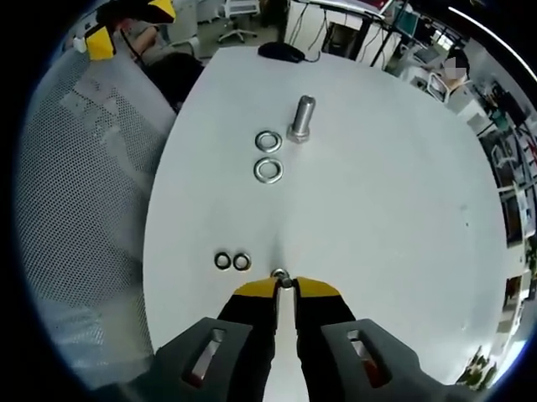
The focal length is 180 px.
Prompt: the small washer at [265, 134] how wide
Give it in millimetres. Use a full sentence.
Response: The estimated width of the small washer at [265, 134] is 34 mm.

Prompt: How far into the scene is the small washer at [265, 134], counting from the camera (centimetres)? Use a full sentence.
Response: From the lens, the small washer at [265, 134] is about 22.8 cm away.

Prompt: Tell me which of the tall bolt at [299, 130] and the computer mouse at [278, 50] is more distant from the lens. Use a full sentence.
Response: From the camera's viewpoint, the farther of the tall bolt at [299, 130] and the computer mouse at [278, 50] is the computer mouse.

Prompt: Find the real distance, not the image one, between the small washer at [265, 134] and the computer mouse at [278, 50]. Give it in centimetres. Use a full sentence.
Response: Taking depth into account, the small washer at [265, 134] and the computer mouse at [278, 50] are 25.5 cm apart.

